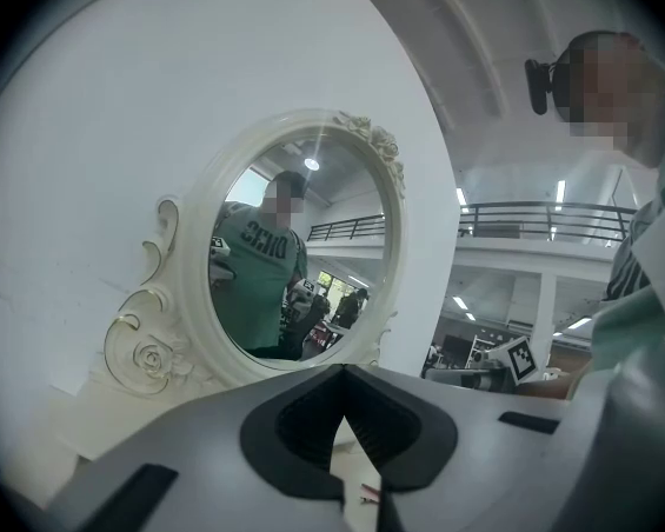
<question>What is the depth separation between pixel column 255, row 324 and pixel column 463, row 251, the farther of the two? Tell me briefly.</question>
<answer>241.2cm more distance.</answer>
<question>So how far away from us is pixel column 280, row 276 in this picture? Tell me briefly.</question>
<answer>34.4cm or so.</answer>
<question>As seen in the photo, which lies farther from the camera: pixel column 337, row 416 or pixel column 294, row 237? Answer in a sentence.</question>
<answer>Pixel column 294, row 237 sits farther back.</answer>
